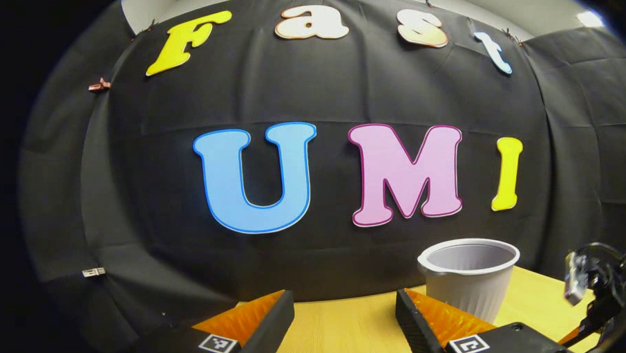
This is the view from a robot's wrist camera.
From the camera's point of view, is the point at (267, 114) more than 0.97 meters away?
No.
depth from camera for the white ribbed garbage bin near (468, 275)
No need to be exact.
0.21 meters.
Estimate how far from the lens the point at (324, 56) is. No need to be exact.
0.42 meters.
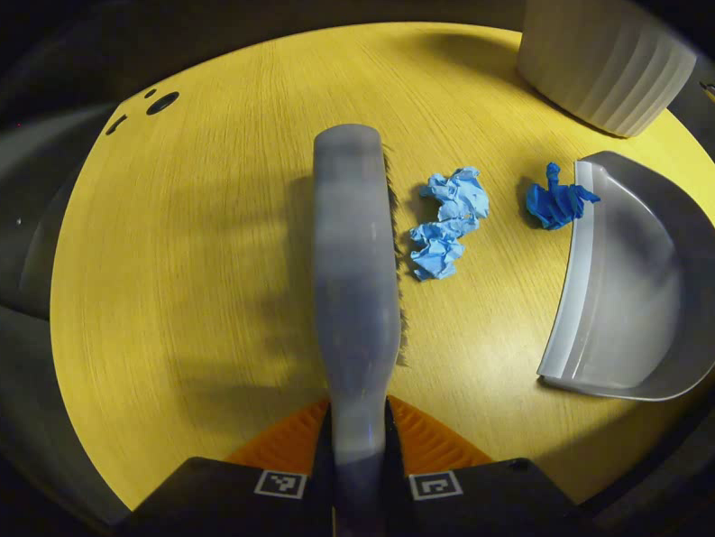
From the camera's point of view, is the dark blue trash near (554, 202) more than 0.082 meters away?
Yes.
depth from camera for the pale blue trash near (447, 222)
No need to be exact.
0.15 meters.
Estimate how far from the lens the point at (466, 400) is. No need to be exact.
0.14 meters.
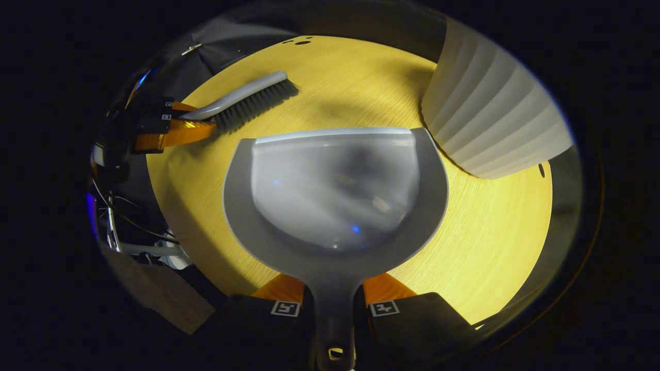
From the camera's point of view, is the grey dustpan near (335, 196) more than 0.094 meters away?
Yes.
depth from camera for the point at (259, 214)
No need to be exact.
0.16 meters.
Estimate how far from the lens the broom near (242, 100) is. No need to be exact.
0.19 meters.
